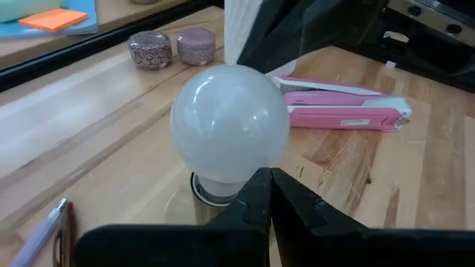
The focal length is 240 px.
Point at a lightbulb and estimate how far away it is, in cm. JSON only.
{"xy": [230, 127], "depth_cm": 10.9}
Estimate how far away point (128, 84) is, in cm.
34.2
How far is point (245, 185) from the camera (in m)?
0.08
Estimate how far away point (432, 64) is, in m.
0.14
